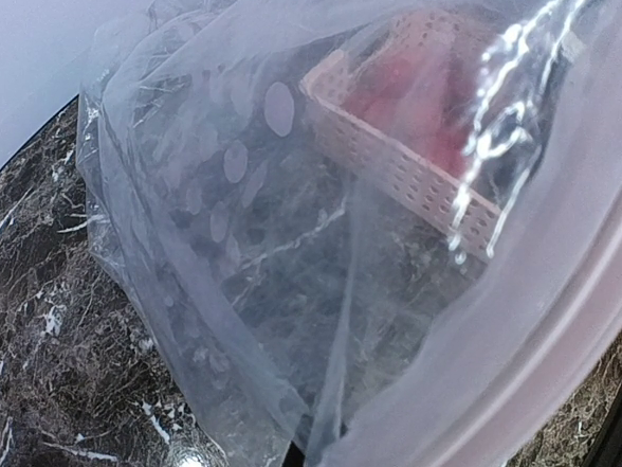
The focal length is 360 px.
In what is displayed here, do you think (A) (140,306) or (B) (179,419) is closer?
(B) (179,419)

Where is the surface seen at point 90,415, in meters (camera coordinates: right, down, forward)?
(-0.191, 0.157, 0.247)

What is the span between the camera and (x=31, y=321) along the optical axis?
0.279 metres

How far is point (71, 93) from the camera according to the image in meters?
0.407

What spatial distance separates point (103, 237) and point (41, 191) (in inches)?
4.95

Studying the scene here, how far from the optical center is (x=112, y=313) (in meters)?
0.284

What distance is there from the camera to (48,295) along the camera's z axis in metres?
0.290

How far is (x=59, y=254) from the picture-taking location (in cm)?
30.7

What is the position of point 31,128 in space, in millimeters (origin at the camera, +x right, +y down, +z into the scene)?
(-387, -144, 384)

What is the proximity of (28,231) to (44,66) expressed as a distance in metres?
0.219

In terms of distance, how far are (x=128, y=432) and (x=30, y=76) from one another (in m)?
0.434

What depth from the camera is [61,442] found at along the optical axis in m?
0.235

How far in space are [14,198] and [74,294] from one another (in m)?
0.174

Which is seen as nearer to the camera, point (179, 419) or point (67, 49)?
point (179, 419)

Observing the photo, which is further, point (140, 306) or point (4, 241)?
point (4, 241)

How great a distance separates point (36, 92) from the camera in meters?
0.362

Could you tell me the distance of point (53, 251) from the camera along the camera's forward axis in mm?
308
